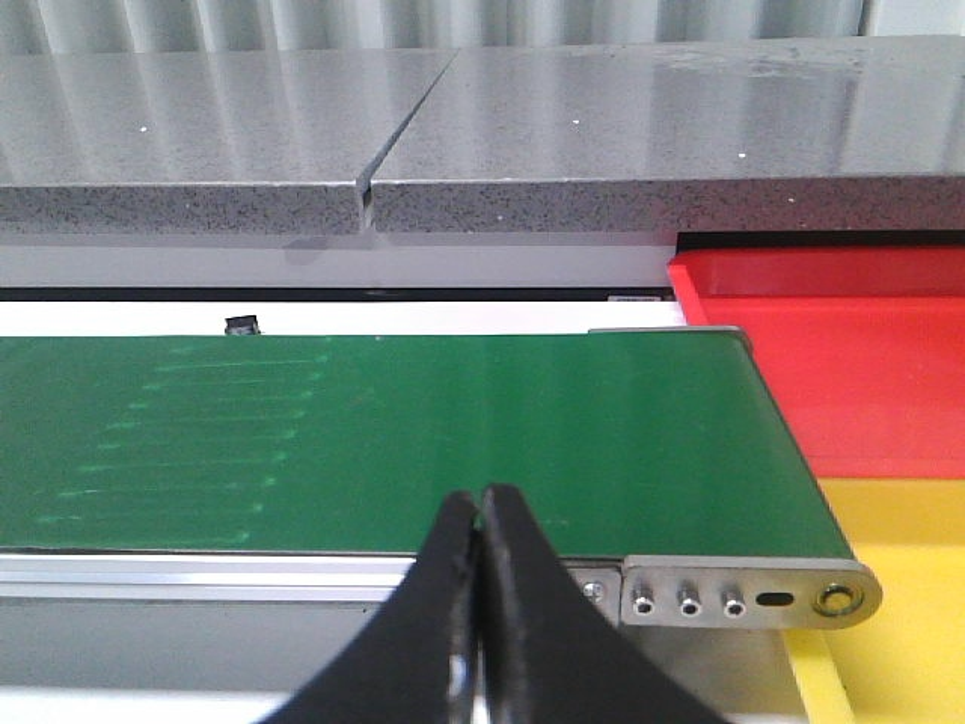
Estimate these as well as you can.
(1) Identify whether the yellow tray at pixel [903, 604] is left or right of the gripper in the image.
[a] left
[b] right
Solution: b
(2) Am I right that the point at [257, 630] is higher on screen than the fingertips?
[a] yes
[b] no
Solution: b
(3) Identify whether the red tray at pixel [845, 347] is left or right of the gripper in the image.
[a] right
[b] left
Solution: a
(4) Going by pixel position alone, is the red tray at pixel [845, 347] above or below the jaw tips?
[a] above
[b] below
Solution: a
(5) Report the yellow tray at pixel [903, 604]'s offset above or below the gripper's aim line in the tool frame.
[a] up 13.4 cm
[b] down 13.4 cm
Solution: b
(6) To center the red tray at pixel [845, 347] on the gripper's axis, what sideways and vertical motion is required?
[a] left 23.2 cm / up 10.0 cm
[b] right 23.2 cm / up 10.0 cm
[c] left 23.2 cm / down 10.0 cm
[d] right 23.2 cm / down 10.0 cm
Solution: d
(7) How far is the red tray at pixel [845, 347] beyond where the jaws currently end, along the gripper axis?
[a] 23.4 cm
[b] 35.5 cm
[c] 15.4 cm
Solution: b
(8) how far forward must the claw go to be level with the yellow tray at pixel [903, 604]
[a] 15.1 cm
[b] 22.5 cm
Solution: a
